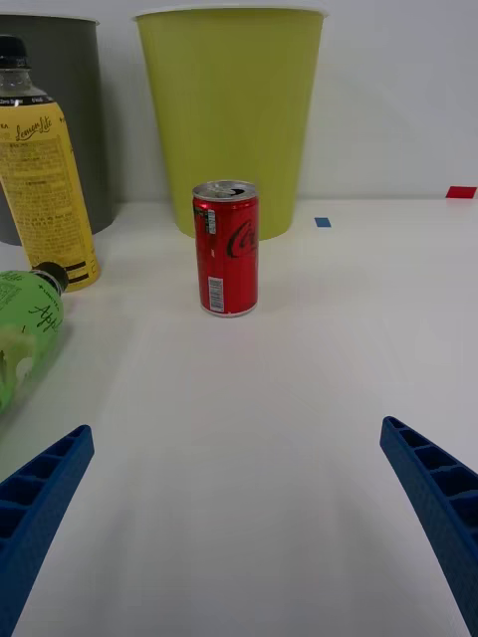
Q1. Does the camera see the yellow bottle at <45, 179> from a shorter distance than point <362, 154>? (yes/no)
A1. yes

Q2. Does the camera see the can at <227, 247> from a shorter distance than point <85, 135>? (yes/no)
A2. yes

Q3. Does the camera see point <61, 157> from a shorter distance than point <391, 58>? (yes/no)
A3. yes

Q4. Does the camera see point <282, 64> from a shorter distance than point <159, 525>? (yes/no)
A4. no

